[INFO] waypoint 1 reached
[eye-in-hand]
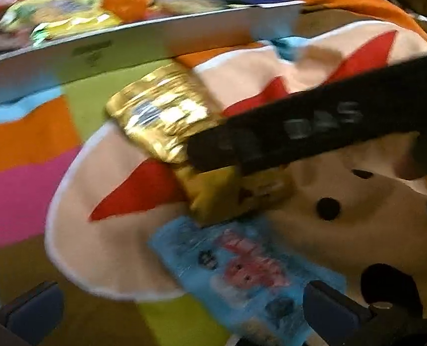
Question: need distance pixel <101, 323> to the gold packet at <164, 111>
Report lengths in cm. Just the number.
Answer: 11.6

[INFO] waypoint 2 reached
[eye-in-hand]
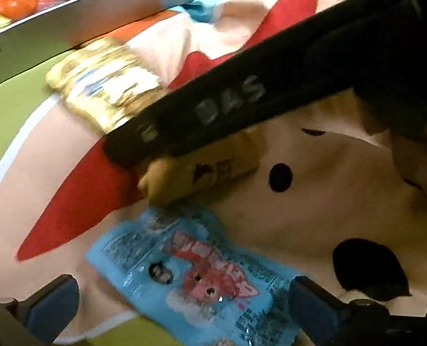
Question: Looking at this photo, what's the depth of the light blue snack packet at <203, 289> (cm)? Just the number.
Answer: 14.5

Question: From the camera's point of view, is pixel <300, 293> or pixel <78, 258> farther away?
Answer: pixel <78, 258>

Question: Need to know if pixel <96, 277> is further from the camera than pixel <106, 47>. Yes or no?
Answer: no

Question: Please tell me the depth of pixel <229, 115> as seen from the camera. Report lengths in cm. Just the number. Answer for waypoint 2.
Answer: 9.3

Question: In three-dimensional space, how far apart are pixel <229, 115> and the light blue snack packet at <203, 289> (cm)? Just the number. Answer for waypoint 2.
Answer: 8.1

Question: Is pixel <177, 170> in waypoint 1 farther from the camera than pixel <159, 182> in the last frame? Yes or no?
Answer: yes

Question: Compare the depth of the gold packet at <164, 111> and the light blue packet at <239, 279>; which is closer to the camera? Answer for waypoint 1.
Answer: light blue packet

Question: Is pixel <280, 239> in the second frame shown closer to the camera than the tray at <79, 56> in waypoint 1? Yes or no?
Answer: yes

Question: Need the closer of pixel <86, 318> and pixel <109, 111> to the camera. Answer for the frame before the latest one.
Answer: pixel <86, 318>

